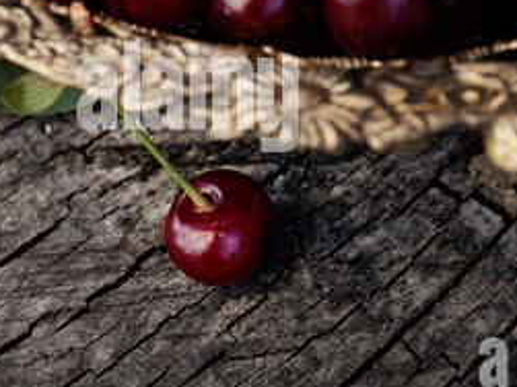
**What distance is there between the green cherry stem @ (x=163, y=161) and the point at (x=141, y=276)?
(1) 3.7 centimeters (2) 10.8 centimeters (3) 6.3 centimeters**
(1)

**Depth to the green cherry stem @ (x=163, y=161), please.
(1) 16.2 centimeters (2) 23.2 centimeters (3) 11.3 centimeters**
(2)

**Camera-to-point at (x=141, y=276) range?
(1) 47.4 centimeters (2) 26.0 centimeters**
(2)

